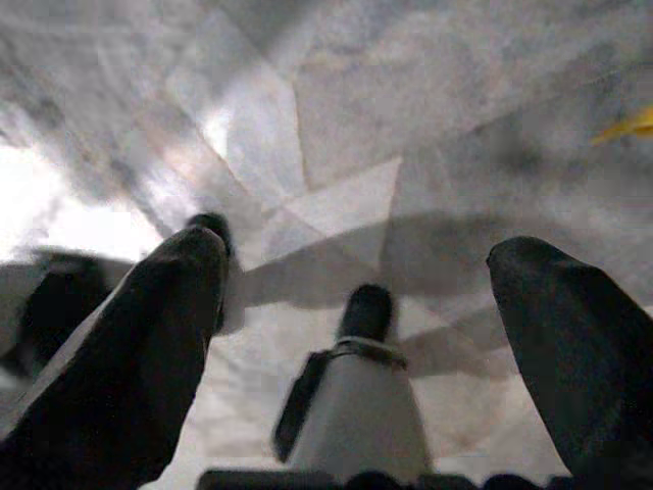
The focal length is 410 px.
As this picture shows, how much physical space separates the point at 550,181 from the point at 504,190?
61 millimetres

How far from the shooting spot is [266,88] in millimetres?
617

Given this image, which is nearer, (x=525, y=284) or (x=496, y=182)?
(x=525, y=284)

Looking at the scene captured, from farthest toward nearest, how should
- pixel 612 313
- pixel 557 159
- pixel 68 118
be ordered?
pixel 68 118
pixel 557 159
pixel 612 313

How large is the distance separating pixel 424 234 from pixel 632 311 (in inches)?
21.47

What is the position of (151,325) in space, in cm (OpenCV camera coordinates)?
(-2.7, 1.3, 6.4)

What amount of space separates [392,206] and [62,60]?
0.568 meters

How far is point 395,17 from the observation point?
579mm

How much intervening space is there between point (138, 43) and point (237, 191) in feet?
0.899

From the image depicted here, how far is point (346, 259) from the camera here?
0.624 metres

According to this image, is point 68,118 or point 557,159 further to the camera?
point 68,118

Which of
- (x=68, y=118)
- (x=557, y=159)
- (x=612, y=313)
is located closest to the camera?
(x=612, y=313)

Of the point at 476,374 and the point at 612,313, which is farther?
the point at 476,374

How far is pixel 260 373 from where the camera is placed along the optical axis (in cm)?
66.4

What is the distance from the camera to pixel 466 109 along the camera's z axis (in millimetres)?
577

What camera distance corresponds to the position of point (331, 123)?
1.994 feet

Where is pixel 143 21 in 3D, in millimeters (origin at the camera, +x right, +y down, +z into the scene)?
(-279, -334, 632)

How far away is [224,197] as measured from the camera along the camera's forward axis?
643 mm

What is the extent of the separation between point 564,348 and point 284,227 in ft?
1.878

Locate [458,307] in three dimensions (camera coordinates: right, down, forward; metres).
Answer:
(0.195, 0.099, 0.610)

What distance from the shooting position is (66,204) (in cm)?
68.3

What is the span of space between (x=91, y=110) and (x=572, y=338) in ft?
2.473

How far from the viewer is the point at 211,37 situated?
620 millimetres
